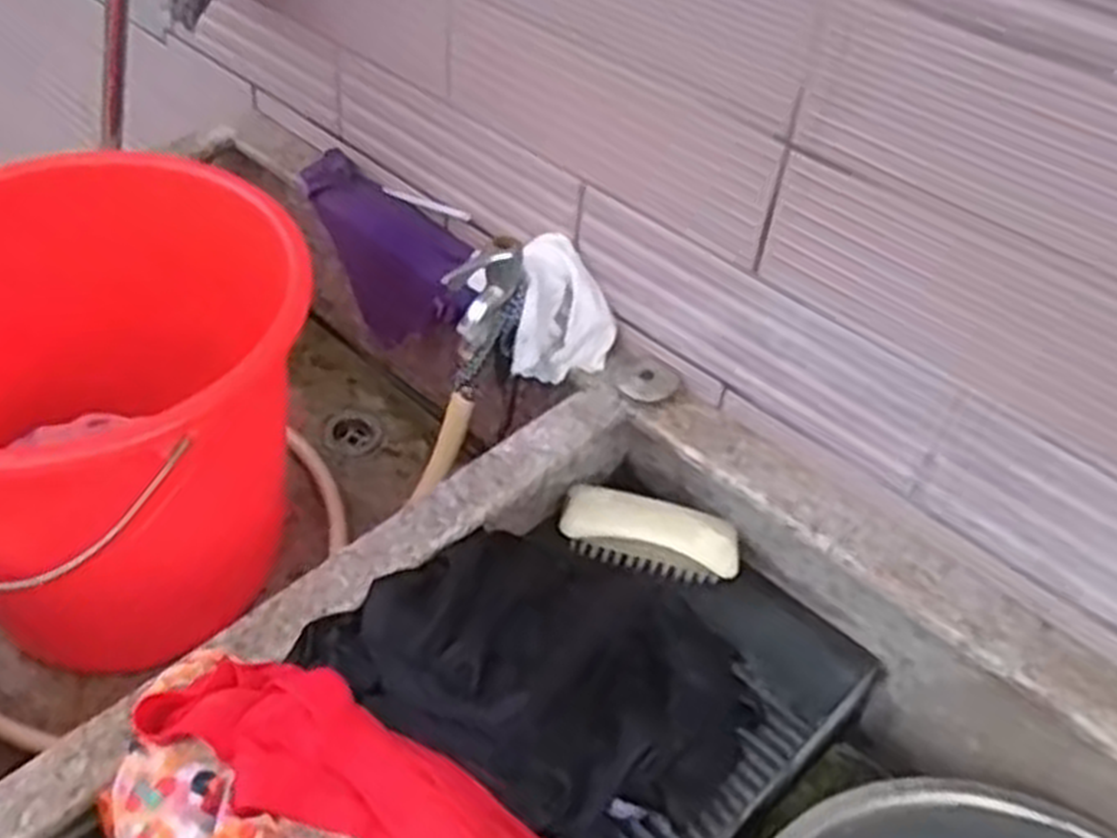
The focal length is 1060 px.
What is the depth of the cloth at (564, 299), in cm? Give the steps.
Opposite edges: (557, 232), (557, 384)
Physical span: about 11.6 cm
Apparent span = 384 - 232 = 152 px
Distance from the camera = focal length * physical span / apparent span = 1060 * 11.6 / 152 = 80.9 cm
